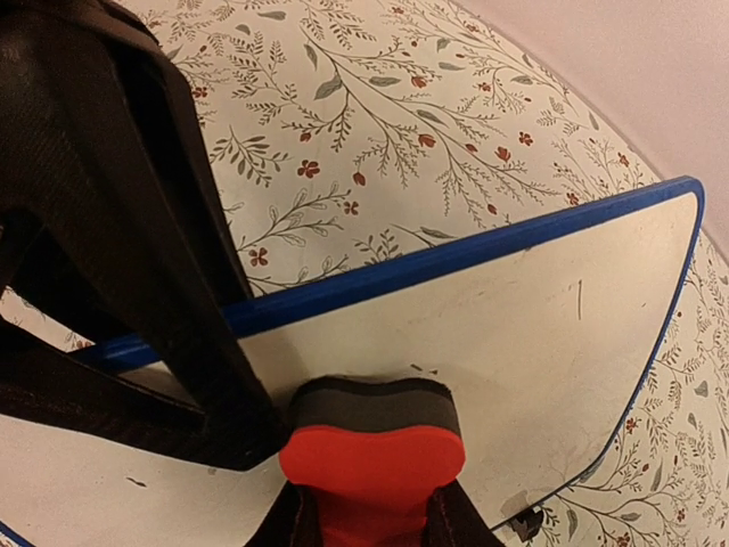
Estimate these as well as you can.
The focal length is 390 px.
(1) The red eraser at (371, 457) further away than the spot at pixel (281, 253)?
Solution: no
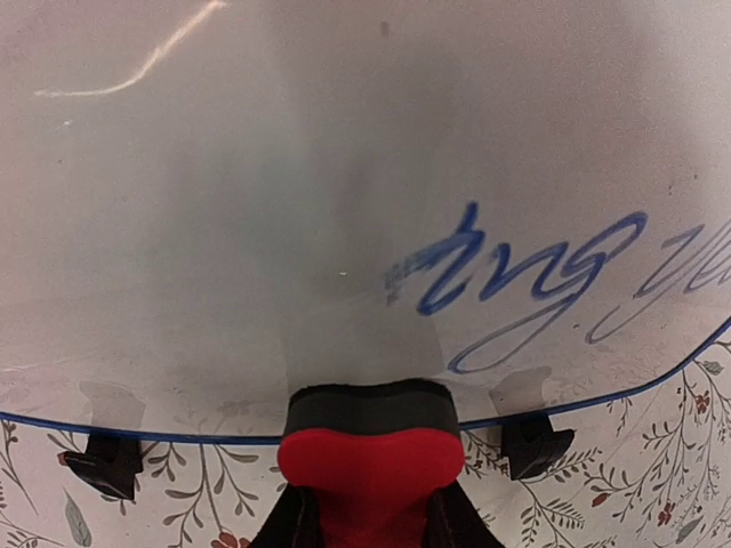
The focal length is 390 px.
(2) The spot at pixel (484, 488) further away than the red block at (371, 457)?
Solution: yes
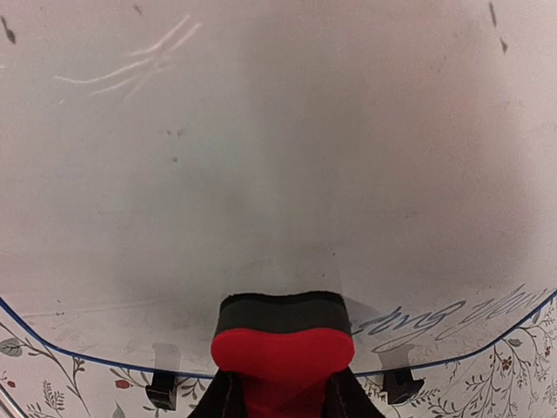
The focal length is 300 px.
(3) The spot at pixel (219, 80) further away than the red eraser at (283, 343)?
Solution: no
